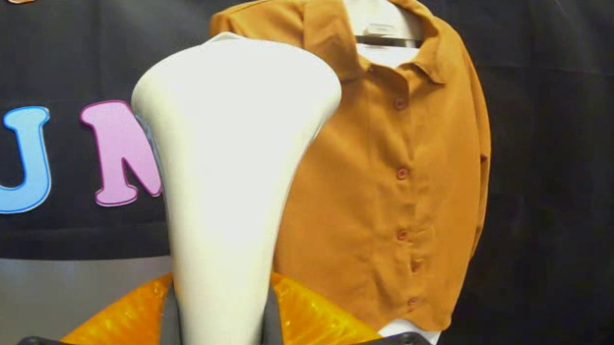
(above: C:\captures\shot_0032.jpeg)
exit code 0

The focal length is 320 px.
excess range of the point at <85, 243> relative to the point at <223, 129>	0.60 metres
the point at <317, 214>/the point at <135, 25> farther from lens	the point at <135, 25>
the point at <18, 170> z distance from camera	0.58 metres
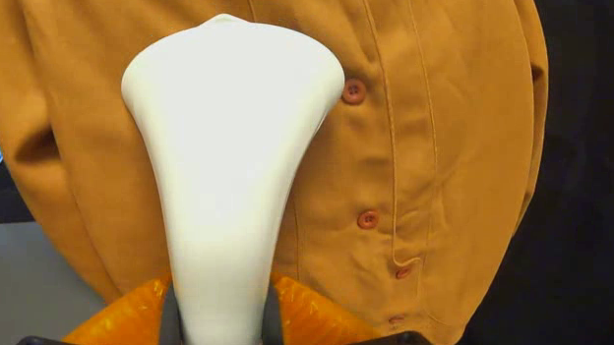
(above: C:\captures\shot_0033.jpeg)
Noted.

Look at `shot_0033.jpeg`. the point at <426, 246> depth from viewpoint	0.26 metres
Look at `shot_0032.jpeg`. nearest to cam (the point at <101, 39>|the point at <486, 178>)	the point at <486, 178>
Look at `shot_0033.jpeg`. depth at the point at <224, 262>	0.11 metres
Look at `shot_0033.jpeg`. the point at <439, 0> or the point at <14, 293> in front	the point at <439, 0>
